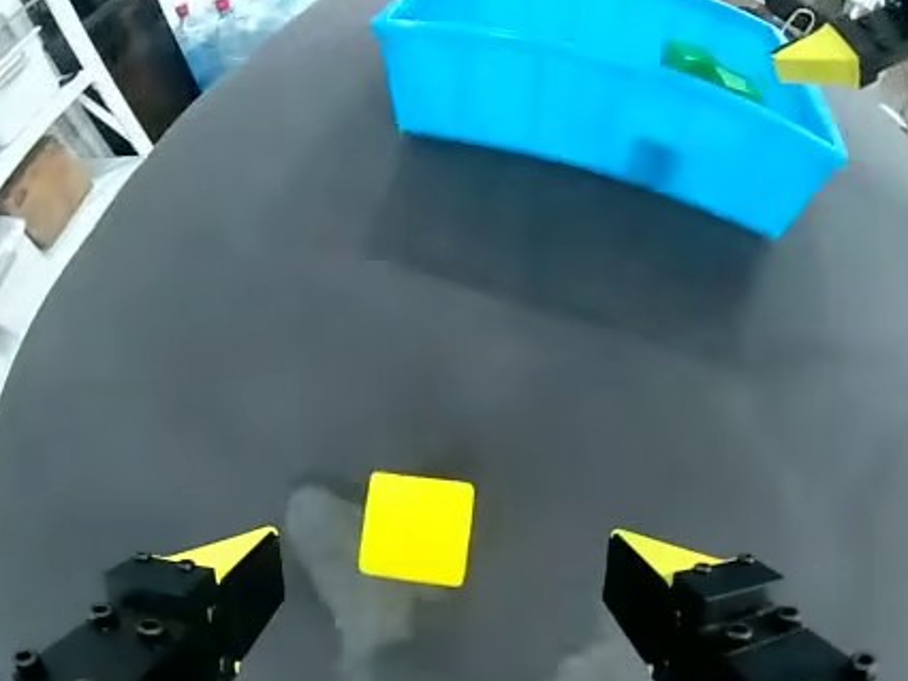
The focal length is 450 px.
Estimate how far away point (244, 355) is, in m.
0.179
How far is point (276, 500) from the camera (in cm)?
15.5
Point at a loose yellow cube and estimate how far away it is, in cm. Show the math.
Location: (415, 526)
Opposite edges: (361, 524), (472, 536)
Span in the image = sqrt((472 - 361)^2 + (536 - 524)^2) = 112 px
True span ≈ 3.2 cm
Depth = focal length * true span / span in the image = 450 * 3.2 / 112 = 12.9 cm
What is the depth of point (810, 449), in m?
0.150
